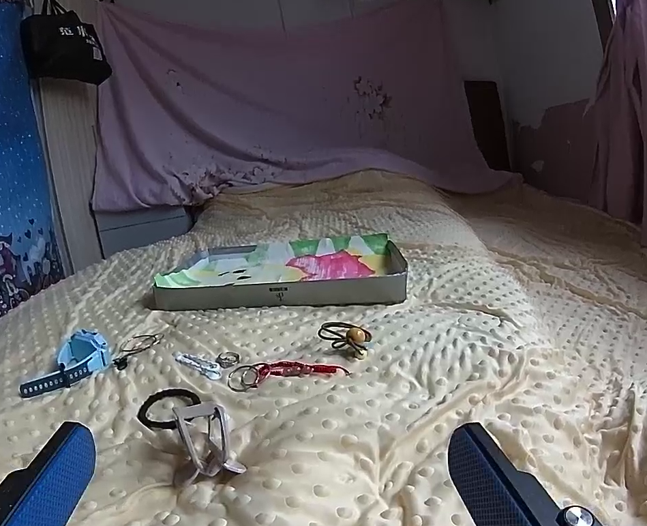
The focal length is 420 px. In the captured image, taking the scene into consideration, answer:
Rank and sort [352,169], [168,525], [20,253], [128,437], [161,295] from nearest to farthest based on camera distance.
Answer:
[168,525]
[128,437]
[161,295]
[20,253]
[352,169]

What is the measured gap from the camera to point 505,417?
283mm

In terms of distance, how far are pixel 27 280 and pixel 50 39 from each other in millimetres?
883

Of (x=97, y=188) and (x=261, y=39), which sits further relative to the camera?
(x=261, y=39)

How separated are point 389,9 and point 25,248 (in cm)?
188.1

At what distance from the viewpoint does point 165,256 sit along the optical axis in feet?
2.681

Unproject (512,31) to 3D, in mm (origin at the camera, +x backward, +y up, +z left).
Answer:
(-1587, 1080, -900)

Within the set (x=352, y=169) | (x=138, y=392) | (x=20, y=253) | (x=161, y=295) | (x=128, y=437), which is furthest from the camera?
(x=352, y=169)

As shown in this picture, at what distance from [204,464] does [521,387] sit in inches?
10.32

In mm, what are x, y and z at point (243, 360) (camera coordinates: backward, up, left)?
(-391, -94, 76)

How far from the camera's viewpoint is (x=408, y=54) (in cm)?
181.2

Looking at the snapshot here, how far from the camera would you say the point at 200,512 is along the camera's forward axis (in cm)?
20.8

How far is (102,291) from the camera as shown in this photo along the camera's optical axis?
630mm

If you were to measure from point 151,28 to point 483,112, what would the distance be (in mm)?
1665

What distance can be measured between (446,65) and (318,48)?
61.0 cm

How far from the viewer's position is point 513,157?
1.859 metres

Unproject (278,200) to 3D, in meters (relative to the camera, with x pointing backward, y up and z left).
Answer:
(-1.507, 0.226, 0.160)

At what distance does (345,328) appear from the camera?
1.447ft

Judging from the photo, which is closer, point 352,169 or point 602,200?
point 602,200

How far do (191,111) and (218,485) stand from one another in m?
1.785

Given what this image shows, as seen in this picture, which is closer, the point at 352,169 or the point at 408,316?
the point at 408,316

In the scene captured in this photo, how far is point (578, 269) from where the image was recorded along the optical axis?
2.419ft

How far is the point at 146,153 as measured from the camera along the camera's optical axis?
160.6 cm
